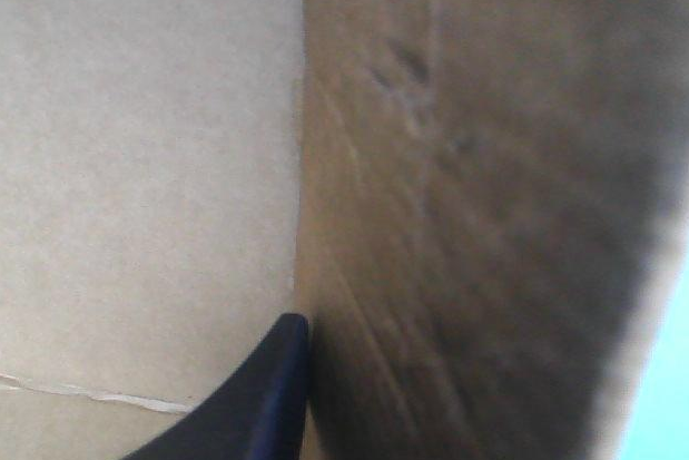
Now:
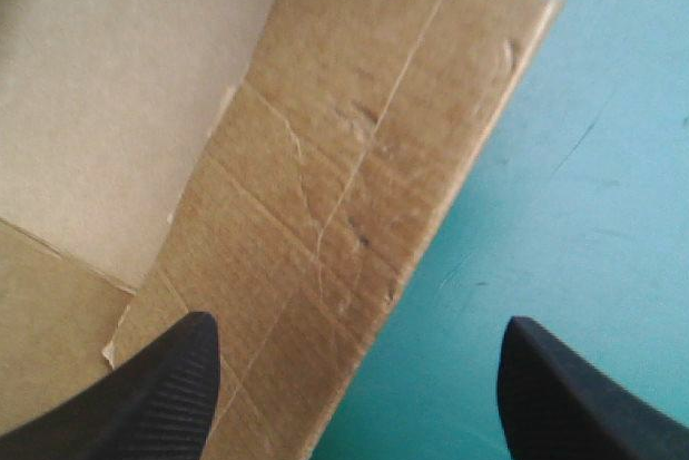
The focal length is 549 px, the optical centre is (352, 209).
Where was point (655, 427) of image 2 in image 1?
on the gripper
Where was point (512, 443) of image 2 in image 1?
on the gripper
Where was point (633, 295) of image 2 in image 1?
out of view
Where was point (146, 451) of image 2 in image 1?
on the gripper
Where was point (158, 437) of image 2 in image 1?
on the gripper
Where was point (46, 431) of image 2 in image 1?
on the gripper
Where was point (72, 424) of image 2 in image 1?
on the gripper
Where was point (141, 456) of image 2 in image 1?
on the gripper
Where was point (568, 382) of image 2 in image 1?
on the gripper
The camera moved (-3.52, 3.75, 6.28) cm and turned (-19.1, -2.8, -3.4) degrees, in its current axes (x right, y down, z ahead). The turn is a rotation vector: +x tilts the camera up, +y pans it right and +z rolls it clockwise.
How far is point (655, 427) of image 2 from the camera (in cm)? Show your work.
Same point in image 1: it moves with the camera, so can't triangulate
Depth ≈ 7.8 cm
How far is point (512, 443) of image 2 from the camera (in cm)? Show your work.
Same point in image 1: it moves with the camera, so can't triangulate
Depth ≈ 11.2 cm
